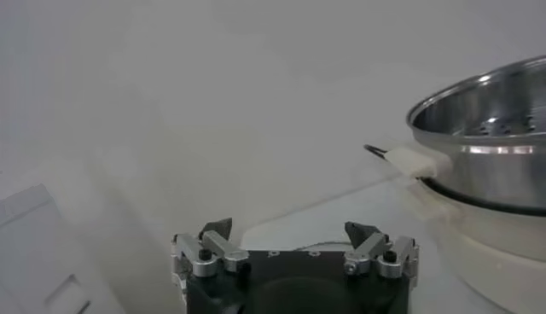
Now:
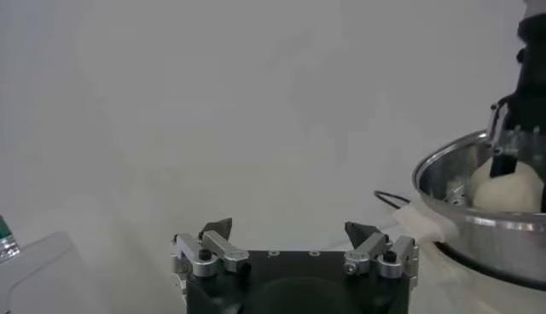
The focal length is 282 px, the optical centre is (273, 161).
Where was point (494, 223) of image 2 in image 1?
[491, 151]
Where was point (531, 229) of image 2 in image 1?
[531, 151]
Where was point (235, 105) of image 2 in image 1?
[223, 50]
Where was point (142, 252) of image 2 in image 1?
[127, 205]
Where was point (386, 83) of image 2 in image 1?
[383, 30]
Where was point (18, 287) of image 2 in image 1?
out of view
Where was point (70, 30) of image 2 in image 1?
out of view
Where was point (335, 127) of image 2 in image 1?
[328, 77]
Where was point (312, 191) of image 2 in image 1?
[302, 144]
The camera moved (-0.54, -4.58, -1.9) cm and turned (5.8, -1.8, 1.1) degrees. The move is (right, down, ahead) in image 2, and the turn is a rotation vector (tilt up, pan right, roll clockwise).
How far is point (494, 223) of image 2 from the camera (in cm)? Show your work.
Match in image 1: (491, 151)
Lens distortion: small
Corrected for the turn = (491, 151) rotated by (-5.8, 1.8, -1.1) degrees = (506, 175)
Shift in y = 175 - 223 = -48 px
Pixels from centre = 175 - 161 = 14 px
Depth = (focal length · move down - pixels from centre · move ahead) / shift = (282 · (-4.58) - 14 · (-1.9)) / (-48) = (-1291.56 - (-26.6)) / (-48) = -1264.96 / (-48) = 26.4 cm
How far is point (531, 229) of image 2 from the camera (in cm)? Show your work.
Match in image 1: (531, 151)
Lens distortion: small
Corrected for the turn = (531, 151) rotated by (-5.8, 1.8, -1.1) degrees = (548, 175)
Shift in y = 175 - 229 = -54 px
Pixels from centre = 175 - 161 = 14 px
Depth = (focal length · move down - pixels from centre · move ahead) / shift = (282 · (-4.58) - 14 · (-1.9)) / (-54) = (-1291.56 - (-26.6)) / (-54) = -1264.96 / (-54) = 23.4 cm
